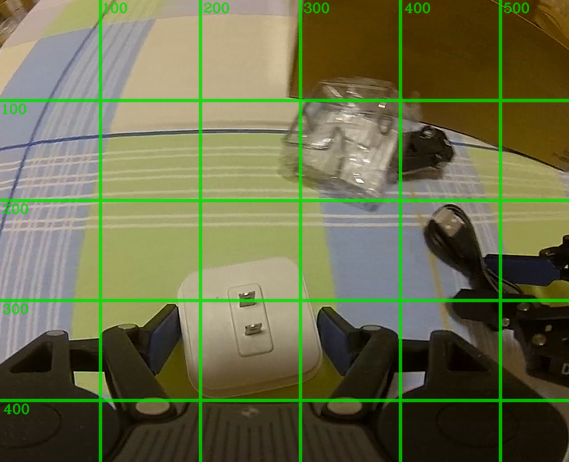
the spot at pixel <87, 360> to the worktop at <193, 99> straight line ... 0.204 meters.
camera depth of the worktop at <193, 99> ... 0.229 meters.
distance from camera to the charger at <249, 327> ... 0.128 meters.
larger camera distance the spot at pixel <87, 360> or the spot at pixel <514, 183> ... The spot at pixel <514, 183>.
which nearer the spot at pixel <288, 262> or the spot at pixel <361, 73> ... The spot at pixel <288, 262>.
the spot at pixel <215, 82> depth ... 0.239 meters.
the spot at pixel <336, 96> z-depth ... 0.204 meters.
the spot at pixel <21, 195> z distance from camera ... 0.175 meters.
